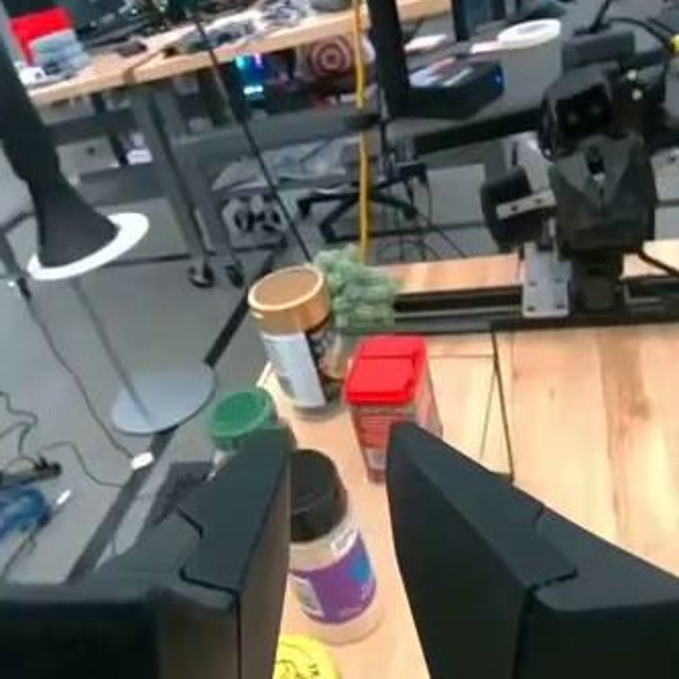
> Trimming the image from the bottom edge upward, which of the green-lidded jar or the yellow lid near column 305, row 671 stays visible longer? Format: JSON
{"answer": "the green-lidded jar"}
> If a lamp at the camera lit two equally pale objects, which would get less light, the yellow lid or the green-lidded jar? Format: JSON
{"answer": "the green-lidded jar"}
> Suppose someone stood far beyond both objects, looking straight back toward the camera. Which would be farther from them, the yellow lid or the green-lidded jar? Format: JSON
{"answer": "the yellow lid"}
